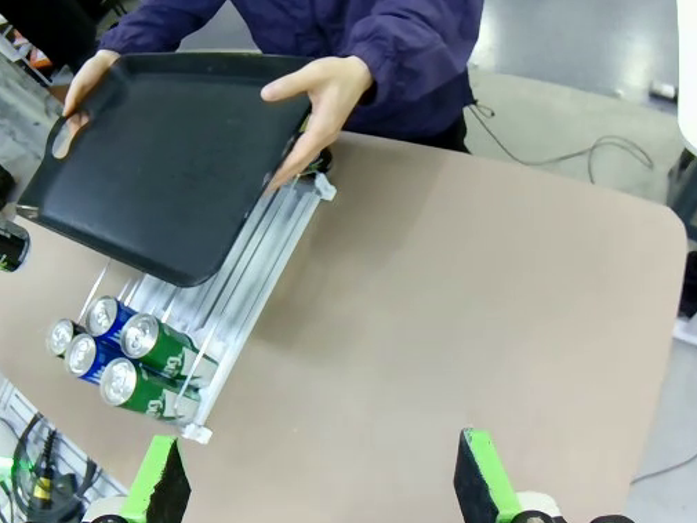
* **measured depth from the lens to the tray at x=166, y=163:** 55.4 centimeters
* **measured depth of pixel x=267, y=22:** 69.2 centimeters
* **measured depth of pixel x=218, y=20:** 262.9 centimeters
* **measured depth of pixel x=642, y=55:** 170.9 centimeters
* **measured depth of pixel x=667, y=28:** 173.3 centimeters
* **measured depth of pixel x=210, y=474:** 56.1 centimeters
